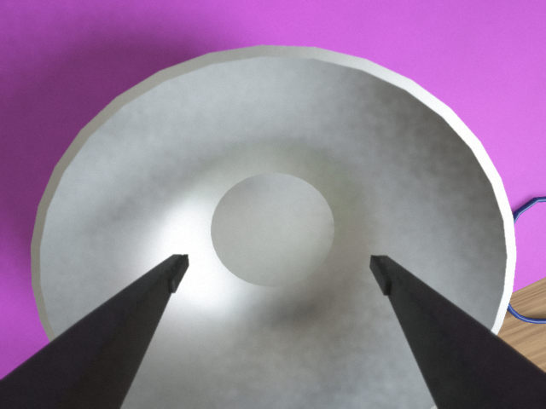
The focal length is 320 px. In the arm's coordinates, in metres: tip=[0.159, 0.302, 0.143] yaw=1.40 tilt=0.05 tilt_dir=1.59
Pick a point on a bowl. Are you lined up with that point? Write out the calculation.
Bowl: pixel (275, 227)
Where the gripper would land: (274, 210)
Offset right in the picture ≈ 0.000 m
Offset up in the picture ≈ -0.010 m
Picture right, in the arm's axes = (cos(yaw), sin(yaw)) = (cos(1.40), sin(1.40)) = (0.170, 0.985)
Picture up, in the arm's axes = (-sin(yaw), cos(yaw)) = (-0.985, 0.170)
Move = offset right * picture right + offset up * picture up = 0.000 * (0.170, 0.985) + (-0.010) * (-0.985, 0.170) = (0.010, -0.002) m
Target = tip + move = (0.159, 0.302) + (0.010, -0.002) = (0.169, 0.300) m
Length of the move = sqrt(0.010^2 + (-0.002)^2) = 0.010 m
Lined up (within 0.02 m)? 0.010 < 0.02, so yes
